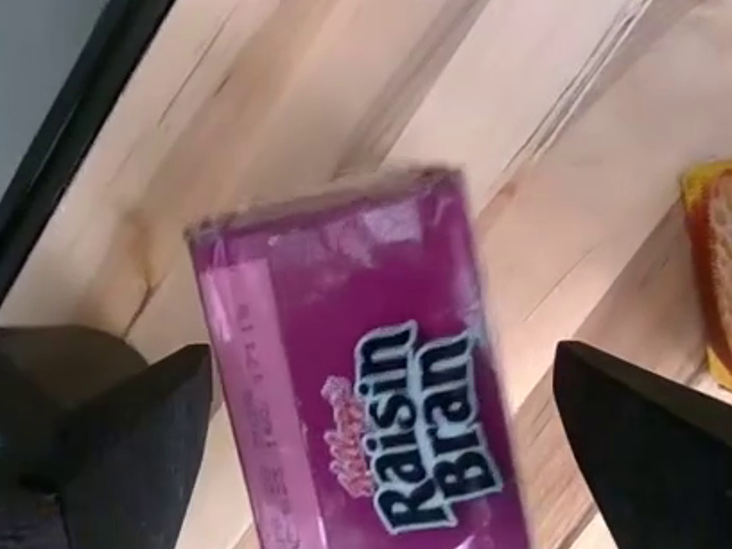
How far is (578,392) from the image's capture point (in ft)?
0.324

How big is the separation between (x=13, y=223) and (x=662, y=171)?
0.237 metres

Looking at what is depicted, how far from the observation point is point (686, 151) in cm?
19.7

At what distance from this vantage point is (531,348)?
8.18 inches

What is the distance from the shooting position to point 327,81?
0.204 metres

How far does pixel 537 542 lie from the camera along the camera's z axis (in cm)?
21.4

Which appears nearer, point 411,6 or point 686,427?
point 686,427

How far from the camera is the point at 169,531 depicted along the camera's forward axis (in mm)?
85

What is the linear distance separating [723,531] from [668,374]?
0.491 ft

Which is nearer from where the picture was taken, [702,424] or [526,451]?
[702,424]

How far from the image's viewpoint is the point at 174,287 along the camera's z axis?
216mm

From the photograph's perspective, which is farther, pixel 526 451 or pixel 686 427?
pixel 526 451

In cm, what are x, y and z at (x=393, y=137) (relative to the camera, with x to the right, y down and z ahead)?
(0.9, -4.8, 20.4)

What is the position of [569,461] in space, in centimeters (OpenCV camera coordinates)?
(7.2, 6.6, 21.0)

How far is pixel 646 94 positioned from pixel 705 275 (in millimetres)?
63

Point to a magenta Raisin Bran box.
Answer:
(350, 302)

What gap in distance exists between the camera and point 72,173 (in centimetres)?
21.5
